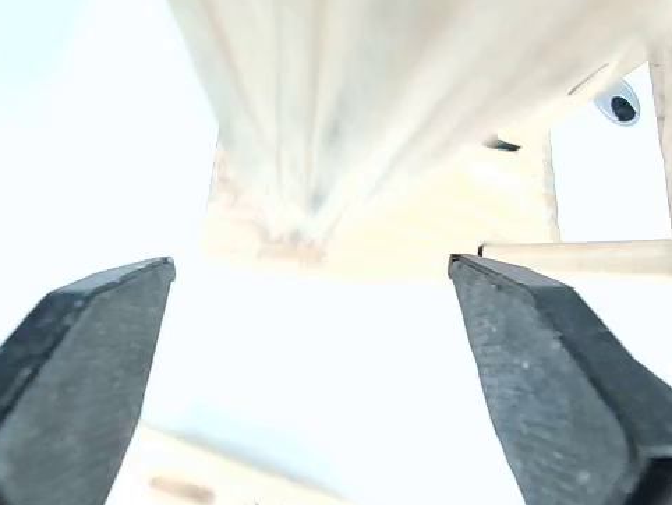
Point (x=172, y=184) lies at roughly 0.241 m from the camera.
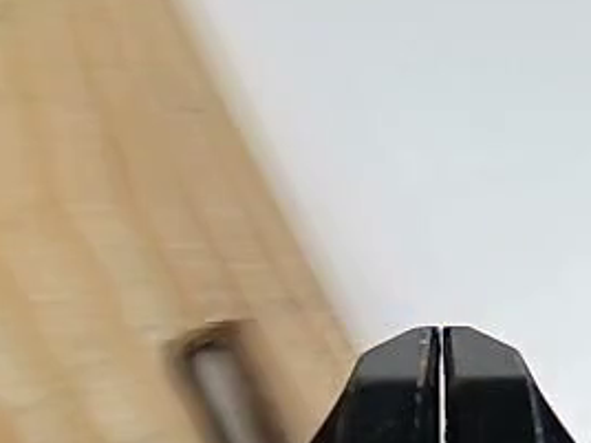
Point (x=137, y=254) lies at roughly 0.166 m from the camera.
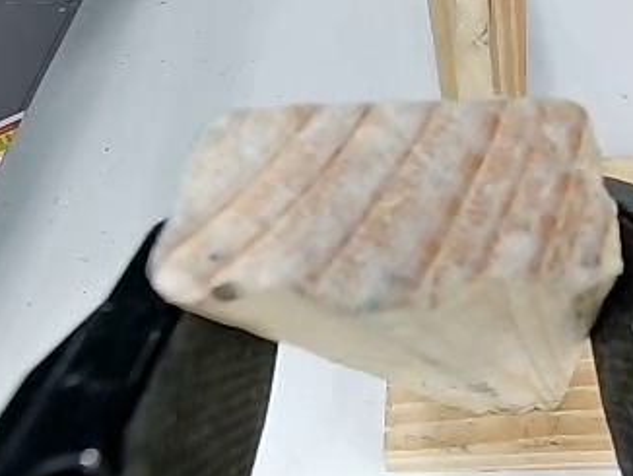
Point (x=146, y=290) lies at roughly 0.067 m from the camera.
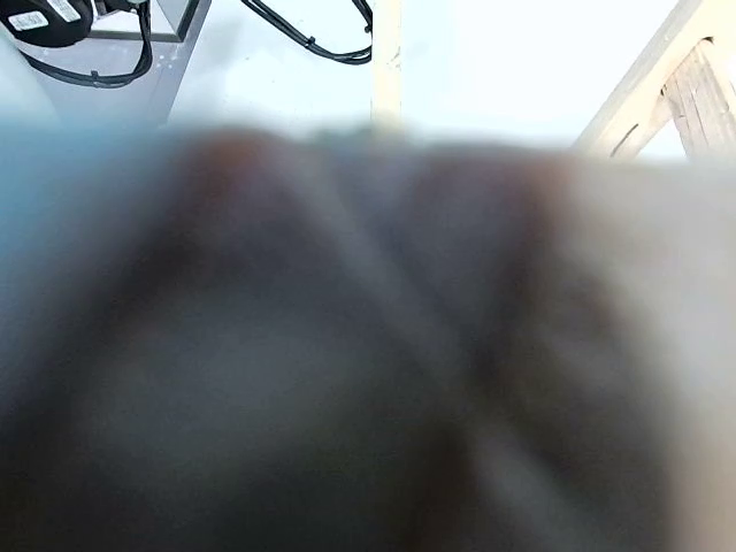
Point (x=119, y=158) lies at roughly 0.083 m from the camera.
